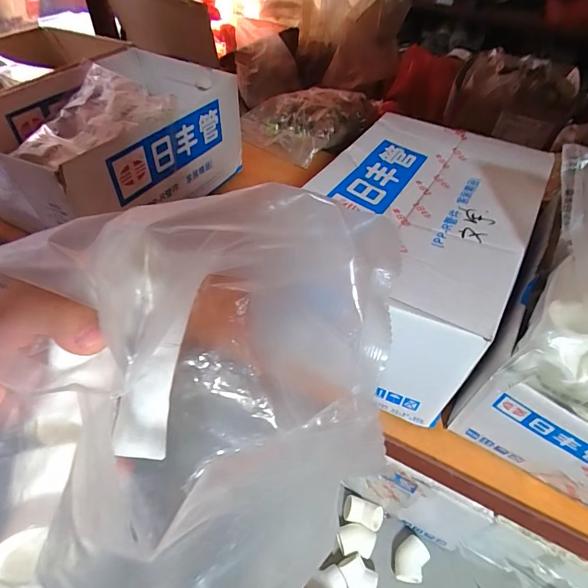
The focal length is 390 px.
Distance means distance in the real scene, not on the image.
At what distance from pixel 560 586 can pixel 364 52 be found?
0.981 metres

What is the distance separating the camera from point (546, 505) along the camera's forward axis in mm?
317

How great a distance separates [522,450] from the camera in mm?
311

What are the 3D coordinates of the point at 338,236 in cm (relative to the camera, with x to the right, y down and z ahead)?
(1.9, -2.4, 16.4)

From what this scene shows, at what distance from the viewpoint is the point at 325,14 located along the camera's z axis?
83.1 cm

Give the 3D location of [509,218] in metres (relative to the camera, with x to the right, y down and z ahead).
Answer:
(0.196, -0.069, 0.351)

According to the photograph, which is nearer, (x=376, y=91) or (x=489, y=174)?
(x=489, y=174)

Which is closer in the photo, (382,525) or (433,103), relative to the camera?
(382,525)

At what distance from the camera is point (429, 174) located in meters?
0.412

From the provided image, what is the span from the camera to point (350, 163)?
0.410m

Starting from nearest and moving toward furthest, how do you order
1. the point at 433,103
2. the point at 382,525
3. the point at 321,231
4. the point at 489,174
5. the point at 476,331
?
the point at 321,231
the point at 476,331
the point at 489,174
the point at 382,525
the point at 433,103

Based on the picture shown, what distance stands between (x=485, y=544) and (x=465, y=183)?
0.501 m

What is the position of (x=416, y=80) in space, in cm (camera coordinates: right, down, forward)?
(25.4, -44.3, 80.2)

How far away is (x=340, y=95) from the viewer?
70.2 cm

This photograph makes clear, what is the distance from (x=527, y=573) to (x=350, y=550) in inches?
9.92

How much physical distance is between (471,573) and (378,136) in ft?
1.988

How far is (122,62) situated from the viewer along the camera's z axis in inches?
23.78

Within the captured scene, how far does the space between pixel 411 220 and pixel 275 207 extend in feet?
0.787

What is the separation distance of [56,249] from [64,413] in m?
0.069

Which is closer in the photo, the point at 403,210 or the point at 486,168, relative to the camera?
the point at 403,210

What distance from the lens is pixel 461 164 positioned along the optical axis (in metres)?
0.424

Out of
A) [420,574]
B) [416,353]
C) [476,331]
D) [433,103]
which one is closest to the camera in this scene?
[476,331]

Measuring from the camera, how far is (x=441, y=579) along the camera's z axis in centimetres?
54.0
